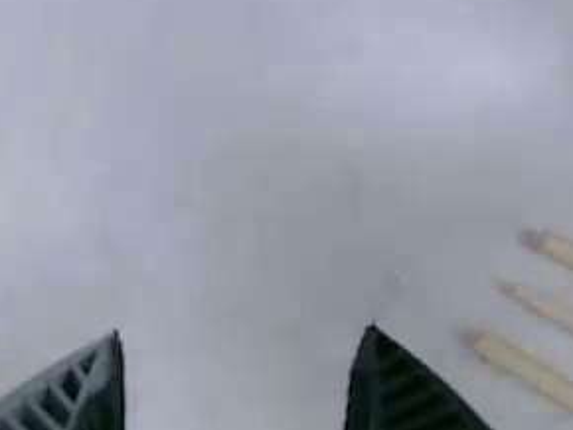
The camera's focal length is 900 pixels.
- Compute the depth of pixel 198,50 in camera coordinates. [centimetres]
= 21.1
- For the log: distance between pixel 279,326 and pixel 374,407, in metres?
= 0.079
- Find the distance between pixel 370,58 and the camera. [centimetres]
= 21.6
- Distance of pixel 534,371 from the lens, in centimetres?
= 19.8
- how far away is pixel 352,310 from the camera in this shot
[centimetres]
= 19.7
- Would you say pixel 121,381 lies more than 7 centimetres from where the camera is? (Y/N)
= Y
